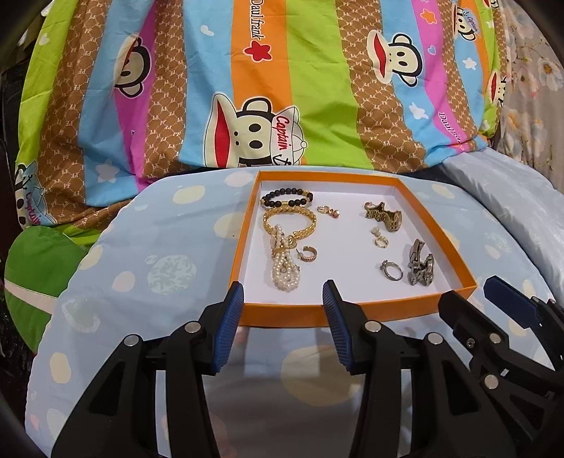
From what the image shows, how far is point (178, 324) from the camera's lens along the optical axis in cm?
14.4

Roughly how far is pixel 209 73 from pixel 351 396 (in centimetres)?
53.1

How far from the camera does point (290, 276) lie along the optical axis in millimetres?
180

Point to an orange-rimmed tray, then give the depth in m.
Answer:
(282, 312), 0.134 m

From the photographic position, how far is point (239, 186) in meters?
0.313

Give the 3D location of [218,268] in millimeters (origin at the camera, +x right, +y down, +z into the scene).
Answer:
(-58, 37, 191)

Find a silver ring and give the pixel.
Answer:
[390,270]

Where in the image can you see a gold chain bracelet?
(290,220)

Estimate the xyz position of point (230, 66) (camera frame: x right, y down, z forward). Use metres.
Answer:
(-0.110, -0.347, 0.359)

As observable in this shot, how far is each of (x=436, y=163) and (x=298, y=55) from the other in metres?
0.408

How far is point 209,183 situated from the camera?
0.326 metres

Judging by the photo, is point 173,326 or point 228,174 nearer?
point 173,326

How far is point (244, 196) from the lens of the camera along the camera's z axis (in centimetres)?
29.2

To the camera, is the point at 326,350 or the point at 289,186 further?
the point at 289,186

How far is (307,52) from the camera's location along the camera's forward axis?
0.391 m

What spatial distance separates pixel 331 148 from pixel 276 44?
294mm

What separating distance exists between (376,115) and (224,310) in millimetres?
508

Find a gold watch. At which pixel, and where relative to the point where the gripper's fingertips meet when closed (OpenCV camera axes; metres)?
[382,215], offset (0.124, -0.051, 0.116)

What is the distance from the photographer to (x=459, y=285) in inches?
5.81

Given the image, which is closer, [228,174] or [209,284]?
[209,284]

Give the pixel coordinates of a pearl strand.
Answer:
(284, 264)

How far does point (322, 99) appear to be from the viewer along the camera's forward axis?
1.335 feet

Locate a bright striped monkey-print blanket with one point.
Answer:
[282, 88]
